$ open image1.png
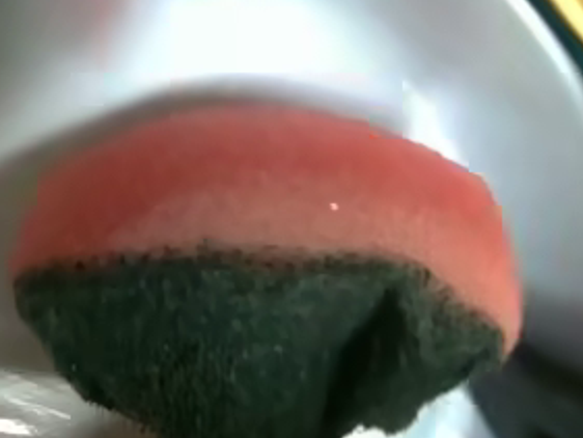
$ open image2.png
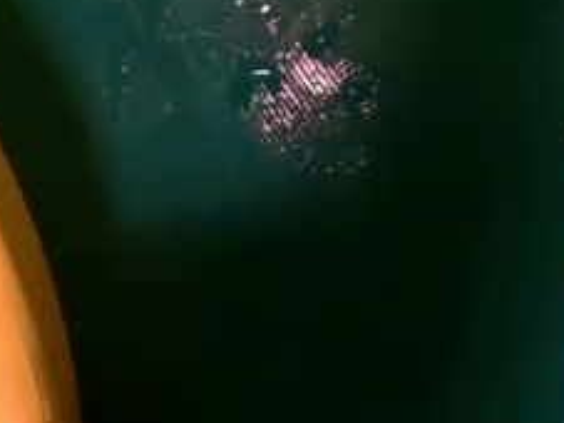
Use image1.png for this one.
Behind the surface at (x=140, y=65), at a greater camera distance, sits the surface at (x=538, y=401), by 3cm.
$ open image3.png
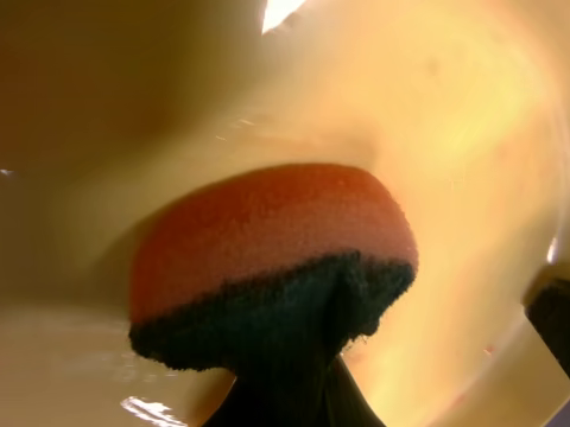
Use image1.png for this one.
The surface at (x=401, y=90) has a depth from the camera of 9cm.
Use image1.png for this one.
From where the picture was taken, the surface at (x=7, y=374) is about 9cm away.
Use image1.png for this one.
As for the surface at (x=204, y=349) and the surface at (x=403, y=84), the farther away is the surface at (x=403, y=84).
